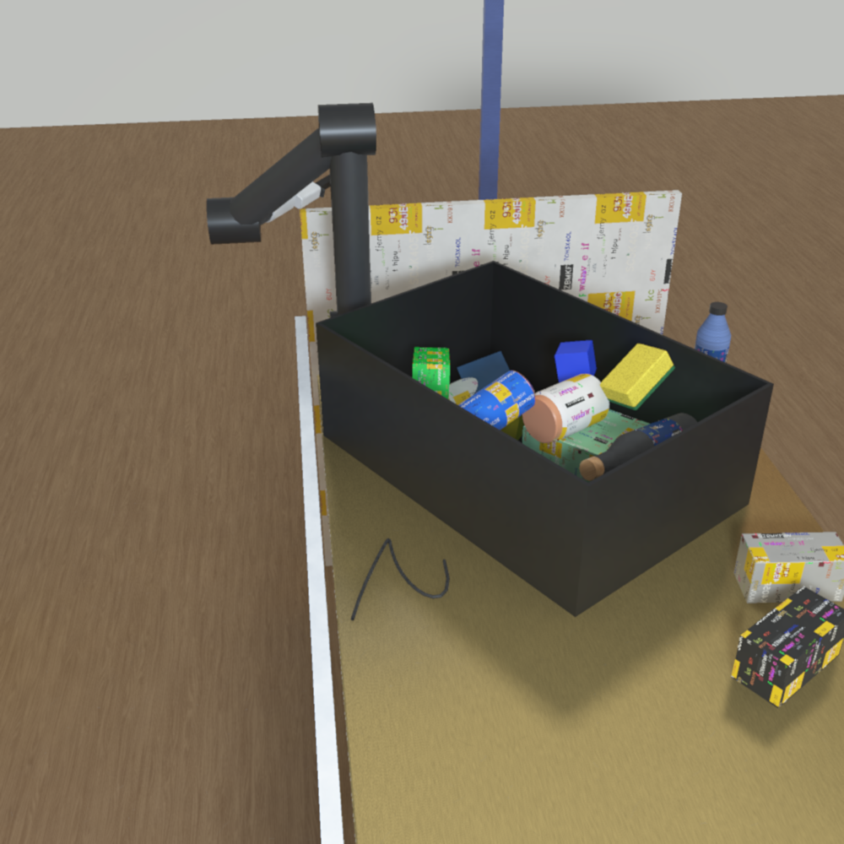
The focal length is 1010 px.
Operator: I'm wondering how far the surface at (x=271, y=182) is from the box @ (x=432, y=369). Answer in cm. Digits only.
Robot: 42
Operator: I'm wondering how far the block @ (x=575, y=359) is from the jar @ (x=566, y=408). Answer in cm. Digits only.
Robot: 12
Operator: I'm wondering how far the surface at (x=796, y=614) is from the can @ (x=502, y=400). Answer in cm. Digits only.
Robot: 50
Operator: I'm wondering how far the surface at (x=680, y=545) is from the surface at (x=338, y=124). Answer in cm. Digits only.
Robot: 83
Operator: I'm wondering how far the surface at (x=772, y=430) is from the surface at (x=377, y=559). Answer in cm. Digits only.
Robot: 182
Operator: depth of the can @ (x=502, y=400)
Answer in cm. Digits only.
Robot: 150
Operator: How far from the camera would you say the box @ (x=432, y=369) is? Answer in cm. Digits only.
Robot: 163
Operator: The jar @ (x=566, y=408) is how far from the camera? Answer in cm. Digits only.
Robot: 153
